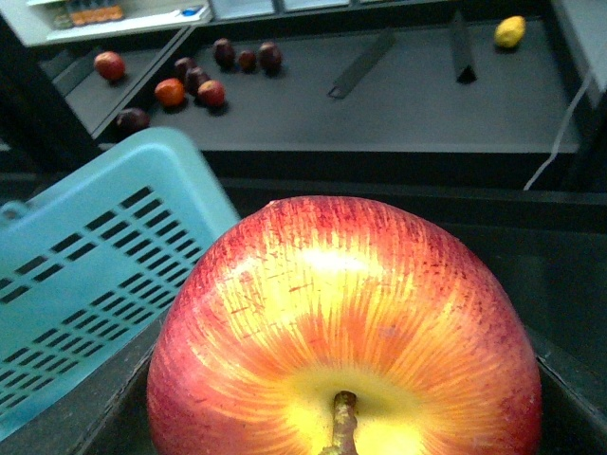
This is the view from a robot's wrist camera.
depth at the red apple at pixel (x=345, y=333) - 58 mm.
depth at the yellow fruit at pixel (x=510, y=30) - 977 mm.
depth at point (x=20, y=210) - 257 mm.
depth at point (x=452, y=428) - 61 mm.
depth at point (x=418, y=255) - 61 mm.
